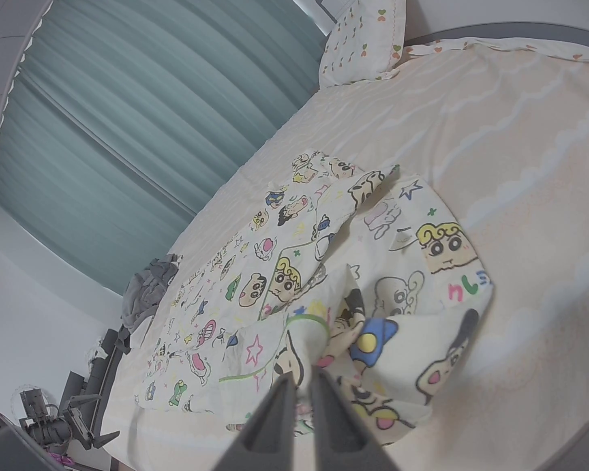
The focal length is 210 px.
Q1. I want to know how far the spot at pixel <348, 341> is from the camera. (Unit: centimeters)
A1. Estimated at 9.5 cm.

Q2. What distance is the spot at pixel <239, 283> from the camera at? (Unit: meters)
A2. Around 0.290 m.

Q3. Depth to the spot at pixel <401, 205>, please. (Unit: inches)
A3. It's 6.7 in away.

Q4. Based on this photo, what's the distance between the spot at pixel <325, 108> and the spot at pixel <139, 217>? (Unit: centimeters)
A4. About 177.9 cm apart.

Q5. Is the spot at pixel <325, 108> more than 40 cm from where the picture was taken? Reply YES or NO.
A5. YES.

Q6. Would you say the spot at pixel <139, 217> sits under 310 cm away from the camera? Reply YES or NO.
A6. YES.

